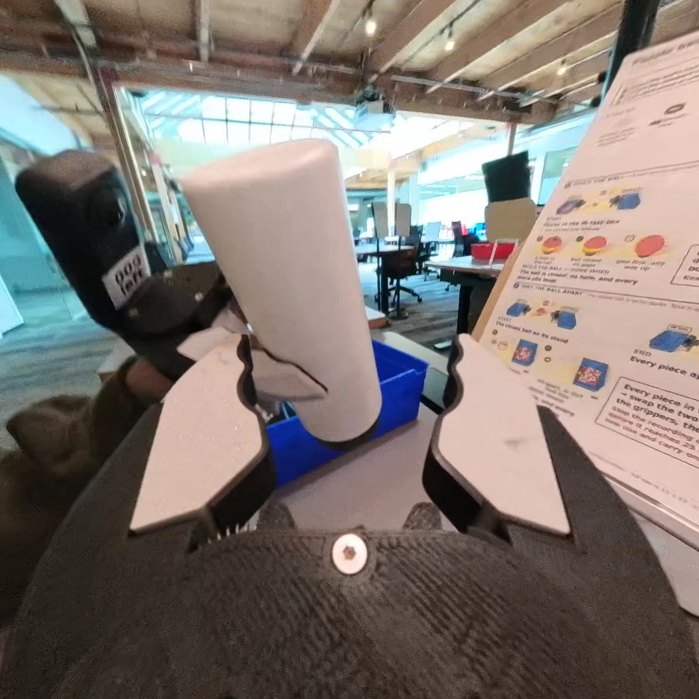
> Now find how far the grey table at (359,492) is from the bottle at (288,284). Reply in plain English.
The Euclidean distance from the bottle at (288,284) to the grey table at (359,492) measures 0.321 metres.
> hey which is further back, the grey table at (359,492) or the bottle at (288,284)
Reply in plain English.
Between the bottle at (288,284) and the grey table at (359,492), the one that lies farther from the camera is the grey table.
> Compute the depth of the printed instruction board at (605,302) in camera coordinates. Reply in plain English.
The distance between the lens and the printed instruction board at (605,302) is 0.281 metres.
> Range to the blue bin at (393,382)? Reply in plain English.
In this image, the depth of the blue bin at (393,382) is roughly 0.431 metres.
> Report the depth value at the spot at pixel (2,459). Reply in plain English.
From the viewpoint of this photo, the spot at pixel (2,459) is 0.241 metres away.
